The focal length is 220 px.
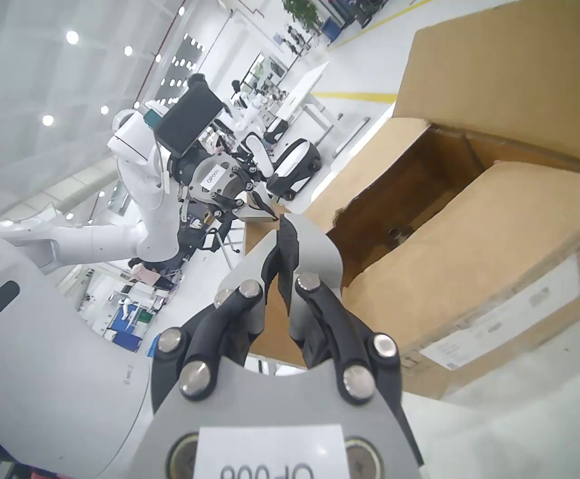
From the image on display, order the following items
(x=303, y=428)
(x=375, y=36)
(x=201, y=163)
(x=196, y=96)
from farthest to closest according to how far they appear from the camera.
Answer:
(x=375, y=36)
(x=201, y=163)
(x=196, y=96)
(x=303, y=428)

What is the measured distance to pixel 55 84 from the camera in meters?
3.42

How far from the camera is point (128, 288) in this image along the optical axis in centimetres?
498.3

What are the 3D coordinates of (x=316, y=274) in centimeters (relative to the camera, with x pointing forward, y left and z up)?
(8.8, -1.4, -1.8)

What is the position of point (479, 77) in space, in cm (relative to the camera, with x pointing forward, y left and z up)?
(19.7, -20.3, 15.6)

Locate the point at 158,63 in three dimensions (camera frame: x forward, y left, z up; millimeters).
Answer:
(5566, 3311, 4520)

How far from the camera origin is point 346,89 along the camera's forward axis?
8.992ft

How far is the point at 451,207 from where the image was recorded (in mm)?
219

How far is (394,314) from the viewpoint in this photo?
0.19 meters

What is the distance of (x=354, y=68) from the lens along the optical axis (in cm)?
294.3

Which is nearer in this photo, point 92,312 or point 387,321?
point 387,321

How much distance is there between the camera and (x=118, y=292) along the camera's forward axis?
16.110 feet

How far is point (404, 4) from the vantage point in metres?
2.65

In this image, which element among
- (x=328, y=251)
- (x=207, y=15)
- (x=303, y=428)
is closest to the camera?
(x=303, y=428)

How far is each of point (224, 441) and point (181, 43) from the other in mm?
7916

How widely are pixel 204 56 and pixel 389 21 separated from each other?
5.05 meters

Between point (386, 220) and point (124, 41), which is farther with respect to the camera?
point (124, 41)

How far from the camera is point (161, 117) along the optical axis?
0.19m

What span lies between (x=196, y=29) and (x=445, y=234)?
7.82 meters

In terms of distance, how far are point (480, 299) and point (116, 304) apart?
20.700 feet

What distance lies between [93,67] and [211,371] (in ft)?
20.65

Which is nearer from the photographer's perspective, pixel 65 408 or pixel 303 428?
pixel 303 428
